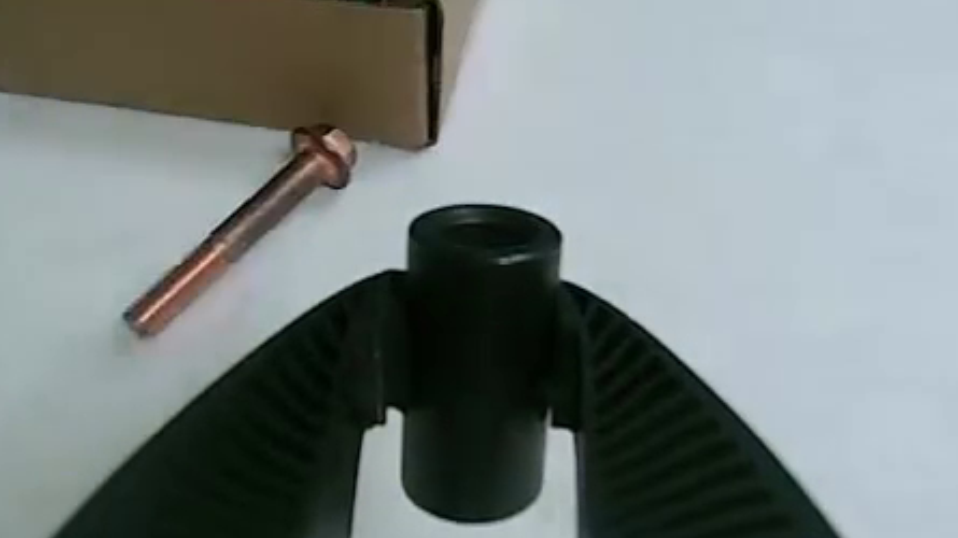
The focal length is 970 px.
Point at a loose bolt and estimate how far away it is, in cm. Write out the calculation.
Position in the image: (244, 231)
Endpoints: (122, 315), (347, 137)
Size in pixels = √((347 − 122)² + (315 − 137)²) = 287 px
True size ≈ 7.3 cm
Depth = focal length × true size / size in pixels = 970 × 7.3 / 287 = 24.7 cm
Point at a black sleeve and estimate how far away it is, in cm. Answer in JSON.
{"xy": [479, 291], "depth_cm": 12.3}
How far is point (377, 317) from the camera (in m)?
0.122
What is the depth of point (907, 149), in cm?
29.6
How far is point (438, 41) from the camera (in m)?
0.261
